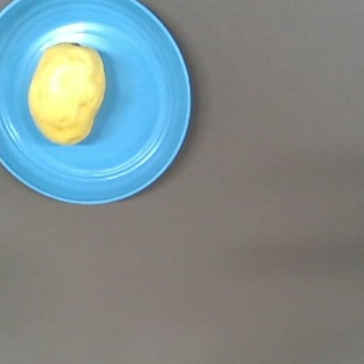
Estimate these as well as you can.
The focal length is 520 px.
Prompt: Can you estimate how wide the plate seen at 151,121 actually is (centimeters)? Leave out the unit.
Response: 20.3

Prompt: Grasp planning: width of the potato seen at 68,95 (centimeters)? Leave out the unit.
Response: 6.2

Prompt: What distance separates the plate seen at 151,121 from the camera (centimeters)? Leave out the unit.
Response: 49.7

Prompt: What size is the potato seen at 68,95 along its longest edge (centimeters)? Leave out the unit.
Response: 8.6

